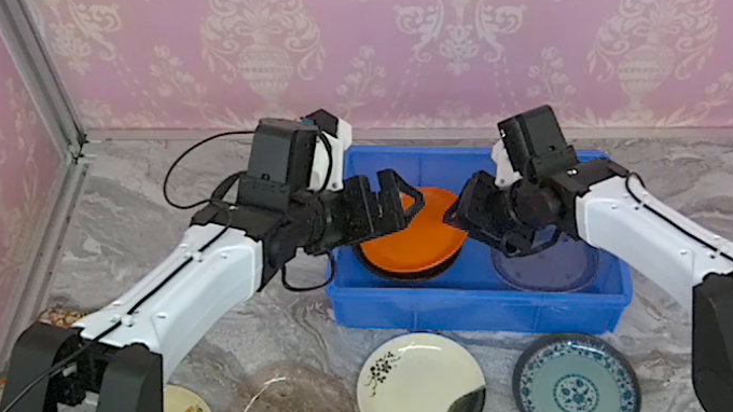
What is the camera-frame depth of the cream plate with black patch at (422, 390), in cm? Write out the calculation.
Actual size ≈ 15.7 cm
Opposite edges: (357, 390), (488, 390)
Apparent size = 488 - 357 = 131 px
Focal length ≈ 800 px
Distance from the camera = focal length · actual size / apparent size = 800 · 15.7 / 131 = 95.9 cm
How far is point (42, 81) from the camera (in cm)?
116.6
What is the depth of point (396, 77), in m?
1.194
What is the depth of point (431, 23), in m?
1.116
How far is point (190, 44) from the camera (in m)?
1.147
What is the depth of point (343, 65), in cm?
117.1
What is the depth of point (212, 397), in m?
0.957
